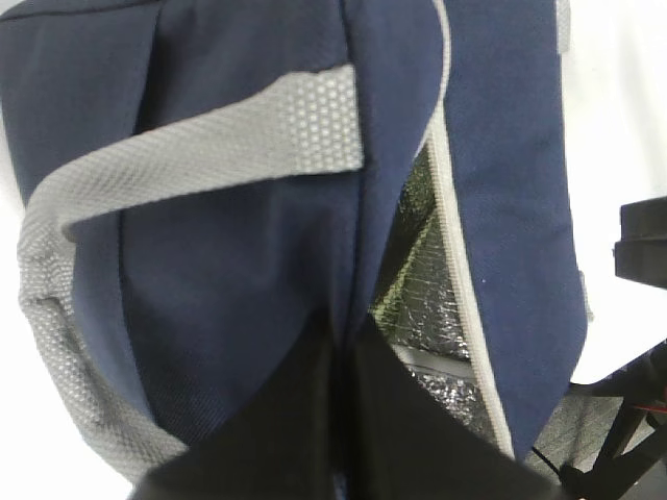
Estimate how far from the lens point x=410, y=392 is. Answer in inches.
Roughly 3.3 inches from the viewpoint.

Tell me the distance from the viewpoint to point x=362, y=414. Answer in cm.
Point x=362, y=414 sits about 8.0 centimetres away.

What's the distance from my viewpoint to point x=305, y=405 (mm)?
Point x=305, y=405 sits about 78 millimetres away.

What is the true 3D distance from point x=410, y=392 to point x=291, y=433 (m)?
Roughly 0.023 metres in a straight line.

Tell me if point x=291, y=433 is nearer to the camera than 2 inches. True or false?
false

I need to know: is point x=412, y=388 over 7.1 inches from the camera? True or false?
false

